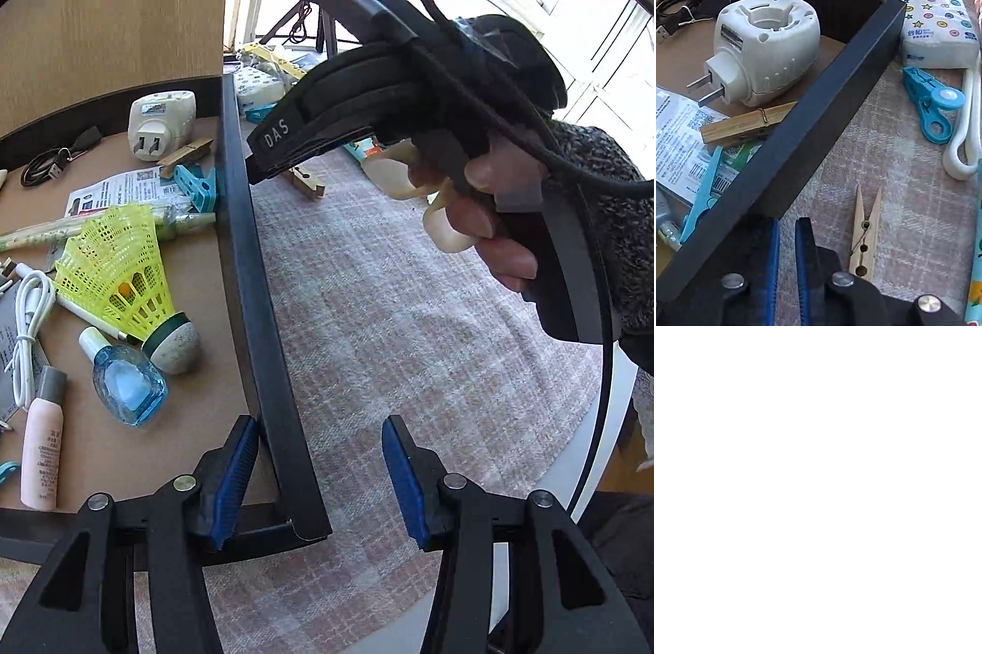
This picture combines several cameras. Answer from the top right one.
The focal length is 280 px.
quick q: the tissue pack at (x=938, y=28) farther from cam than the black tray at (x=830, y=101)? Yes.
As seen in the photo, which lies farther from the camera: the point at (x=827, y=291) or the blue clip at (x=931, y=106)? blue clip at (x=931, y=106)
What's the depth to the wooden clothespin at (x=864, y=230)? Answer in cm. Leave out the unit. 13.8
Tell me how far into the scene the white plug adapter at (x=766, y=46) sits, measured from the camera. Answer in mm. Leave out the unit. 129
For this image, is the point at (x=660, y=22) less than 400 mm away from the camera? Yes.
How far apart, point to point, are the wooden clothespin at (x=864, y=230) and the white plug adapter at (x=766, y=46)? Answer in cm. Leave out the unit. 10.4
